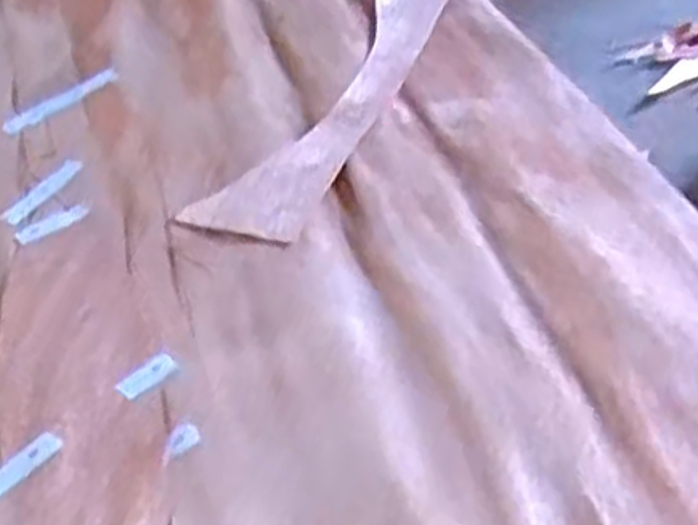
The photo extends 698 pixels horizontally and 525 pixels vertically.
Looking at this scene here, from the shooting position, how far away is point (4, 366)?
1.753 feet

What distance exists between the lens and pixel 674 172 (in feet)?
6.82

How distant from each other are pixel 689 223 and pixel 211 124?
30.4cm

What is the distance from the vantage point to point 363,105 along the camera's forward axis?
0.70 metres

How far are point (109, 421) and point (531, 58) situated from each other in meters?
0.42

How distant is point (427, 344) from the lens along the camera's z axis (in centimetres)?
54.2

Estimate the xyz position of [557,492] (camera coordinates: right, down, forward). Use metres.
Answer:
(0.093, 0.103, 0.476)

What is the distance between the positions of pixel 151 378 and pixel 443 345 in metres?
0.15

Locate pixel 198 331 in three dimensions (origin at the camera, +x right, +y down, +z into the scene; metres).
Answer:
(-0.078, 0.036, 0.547)

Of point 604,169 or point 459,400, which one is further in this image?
point 604,169

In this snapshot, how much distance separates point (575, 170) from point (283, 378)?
0.804 feet

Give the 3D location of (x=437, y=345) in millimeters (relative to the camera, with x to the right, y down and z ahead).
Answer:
(45, 43, 543)

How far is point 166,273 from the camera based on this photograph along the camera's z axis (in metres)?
0.58

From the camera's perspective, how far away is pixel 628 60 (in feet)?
6.70

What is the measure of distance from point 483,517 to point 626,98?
1713 mm

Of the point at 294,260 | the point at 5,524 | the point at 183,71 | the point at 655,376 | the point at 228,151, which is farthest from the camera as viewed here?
the point at 183,71

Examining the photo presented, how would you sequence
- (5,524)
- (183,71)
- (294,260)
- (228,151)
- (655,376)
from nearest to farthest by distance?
(5,524)
(655,376)
(294,260)
(228,151)
(183,71)

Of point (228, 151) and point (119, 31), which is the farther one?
point (119, 31)

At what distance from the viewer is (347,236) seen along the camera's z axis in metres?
0.60

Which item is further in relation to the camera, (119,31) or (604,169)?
(119,31)

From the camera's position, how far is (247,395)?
0.52 meters

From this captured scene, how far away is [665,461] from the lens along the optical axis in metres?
0.49

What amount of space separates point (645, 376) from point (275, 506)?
0.637 ft
